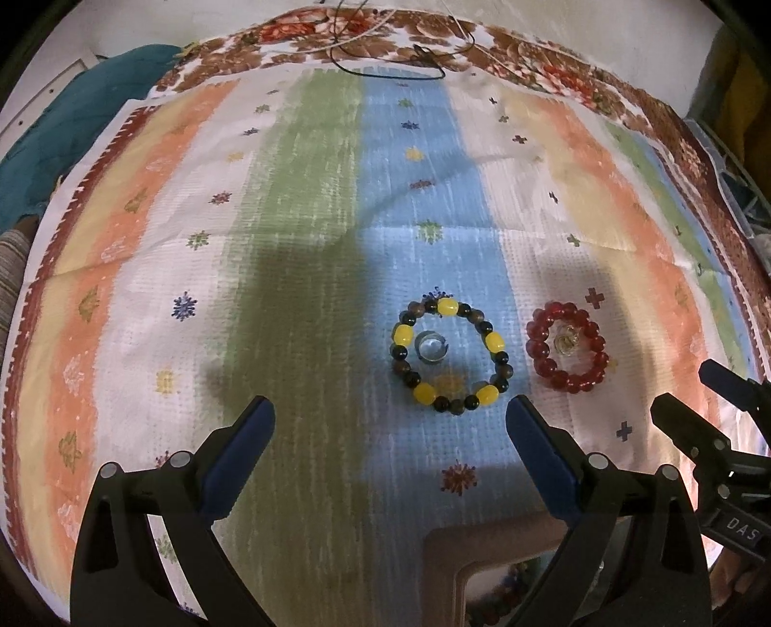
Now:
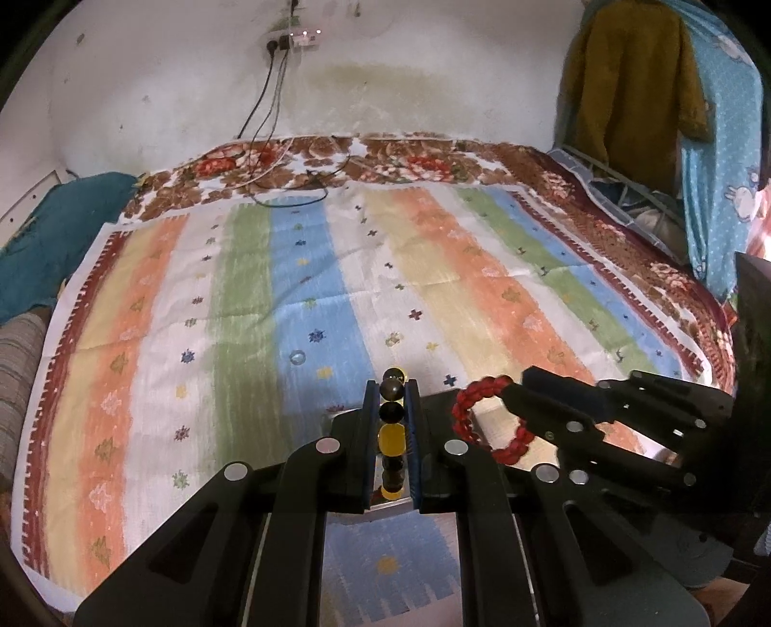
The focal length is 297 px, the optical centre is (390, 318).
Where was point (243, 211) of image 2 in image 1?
[320, 76]
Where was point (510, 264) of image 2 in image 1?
[674, 246]
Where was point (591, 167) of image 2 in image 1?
[725, 157]
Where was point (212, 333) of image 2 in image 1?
[233, 263]
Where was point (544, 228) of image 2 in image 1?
[689, 209]
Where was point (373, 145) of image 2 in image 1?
[501, 39]
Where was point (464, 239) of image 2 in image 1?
[627, 190]
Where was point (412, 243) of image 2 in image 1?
[573, 172]
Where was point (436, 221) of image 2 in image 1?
[592, 151]
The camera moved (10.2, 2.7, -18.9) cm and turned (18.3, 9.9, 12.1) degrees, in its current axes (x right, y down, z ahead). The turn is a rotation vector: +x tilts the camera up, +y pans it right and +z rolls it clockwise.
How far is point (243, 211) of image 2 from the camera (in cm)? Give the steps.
Same point in image 1: (320, 76)
Lens distortion: too large to triangulate
Depth by eye ≈ 60.1 cm
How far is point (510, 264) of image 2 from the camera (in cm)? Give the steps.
Same point in image 1: (674, 246)
Lens distortion: too large to triangulate
Depth by eye ≈ 56.3 cm
